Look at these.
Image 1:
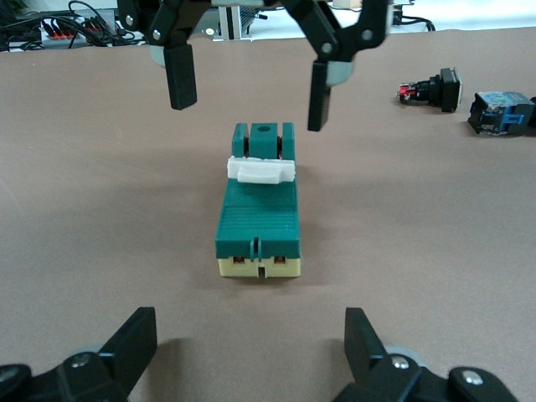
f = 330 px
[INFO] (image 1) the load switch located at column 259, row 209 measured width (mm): 42
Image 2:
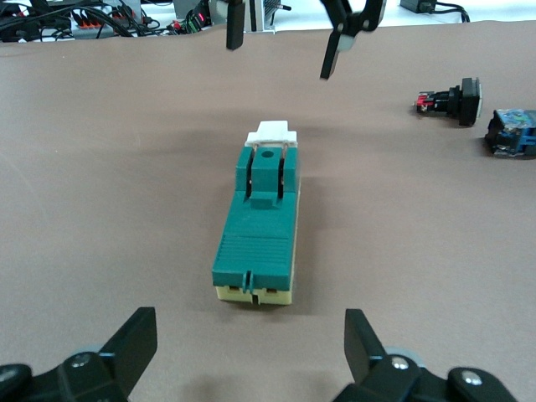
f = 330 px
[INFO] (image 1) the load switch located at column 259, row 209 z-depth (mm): 178
